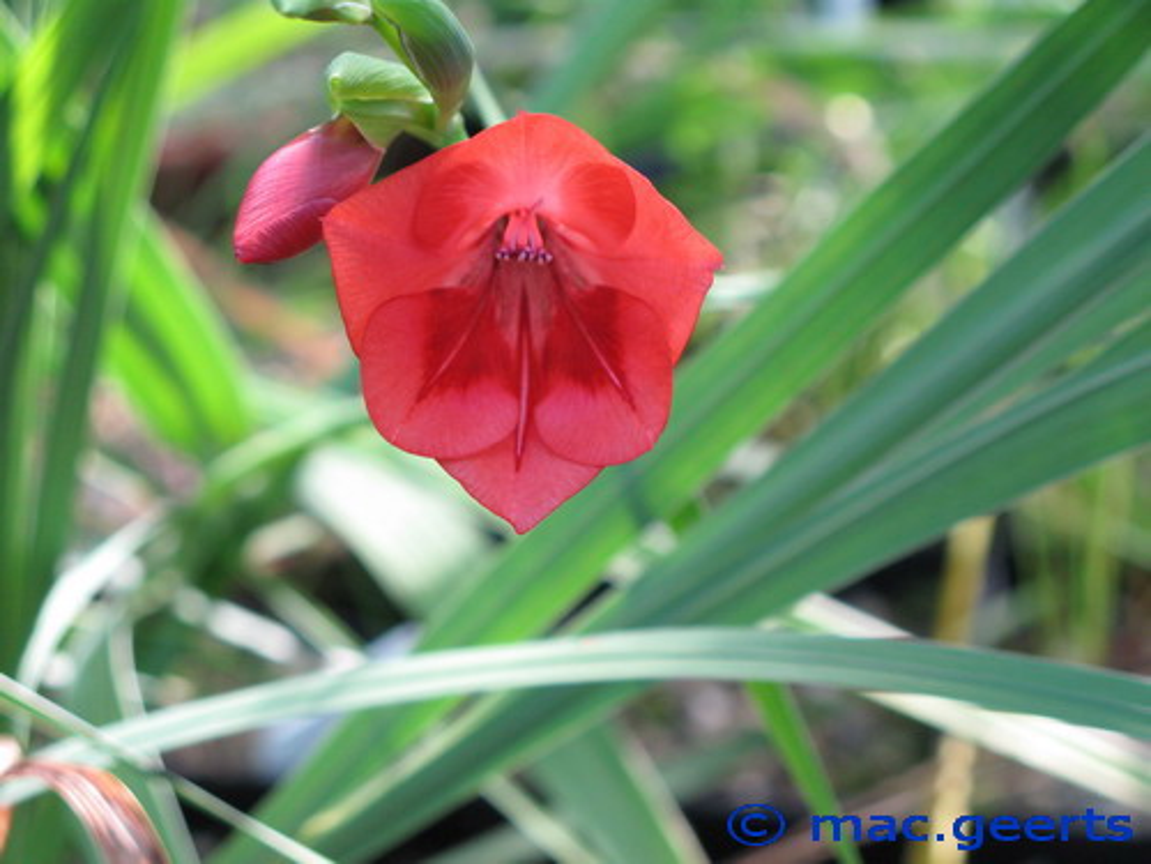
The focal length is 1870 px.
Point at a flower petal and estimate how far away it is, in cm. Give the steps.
Location: (657, 263)
Opposite edges: (627, 171), (691, 330)
Span in the image = √((691 - 627)² + (330 - 171)²) = 171 px
Real span ≈ 2.2 cm
Distance = focal length · real span / span in the image = 1870 · 2.2 / 171 = 24.1 cm
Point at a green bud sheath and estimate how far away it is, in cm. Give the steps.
Location: (380, 97)
Opposite edges: (328, 67), (438, 132)
Span in the image = √((438 - 328)² + (132 - 67)²) = 128 px
Real span ≈ 1.7 cm
Distance = focal length · real span / span in the image = 1870 · 1.7 / 128 = 24.8 cm
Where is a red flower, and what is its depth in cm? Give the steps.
Location: (519, 309)
Opposite edges: (477, 139), (565, 498)
Span in the image = √((565 - 477)² + (498 - 139)²) = 370 px
Real span ≈ 4.9 cm
Distance = focal length · real span / span in the image = 1870 · 4.9 / 370 = 24.8 cm
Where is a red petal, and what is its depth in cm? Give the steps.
Location: (601, 379)
Opposite edges: (599, 464), (606, 289)
Span in the image = √((606 - 599)² + (464 - 289)²) = 175 px
Real span ≈ 2.3 cm
Distance = focal length · real span / span in the image = 1870 · 2.3 / 175 = 24.6 cm
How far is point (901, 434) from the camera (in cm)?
30.7
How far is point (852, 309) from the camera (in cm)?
31.0
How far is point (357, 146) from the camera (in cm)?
25.2
